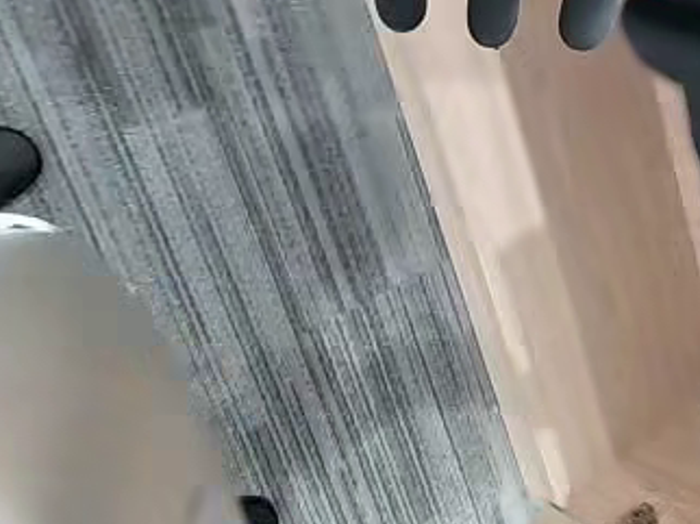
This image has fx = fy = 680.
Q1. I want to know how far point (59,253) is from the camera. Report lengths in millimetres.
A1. around 206 mm

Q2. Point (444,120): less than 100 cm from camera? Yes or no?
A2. yes

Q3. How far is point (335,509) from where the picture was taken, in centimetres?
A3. around 75.9 cm

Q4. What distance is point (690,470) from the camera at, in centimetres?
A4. around 77.0 cm

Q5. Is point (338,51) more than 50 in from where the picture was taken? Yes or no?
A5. no

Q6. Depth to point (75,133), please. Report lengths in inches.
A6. around 24.0 in

